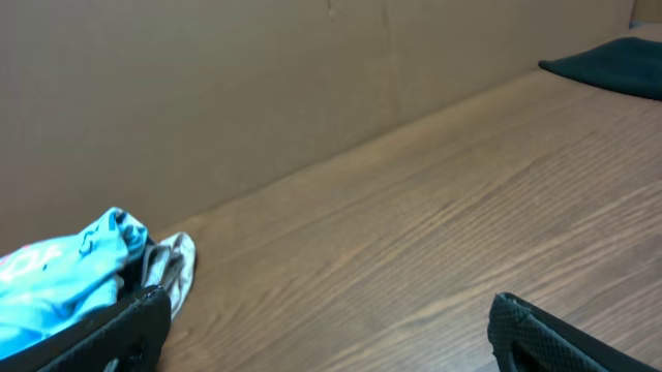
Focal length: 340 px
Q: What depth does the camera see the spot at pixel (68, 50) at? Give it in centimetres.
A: 43.6 cm
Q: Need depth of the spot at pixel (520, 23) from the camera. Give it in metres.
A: 0.700 m
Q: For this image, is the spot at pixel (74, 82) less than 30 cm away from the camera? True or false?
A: false
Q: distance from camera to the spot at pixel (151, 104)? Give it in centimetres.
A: 50.2 cm
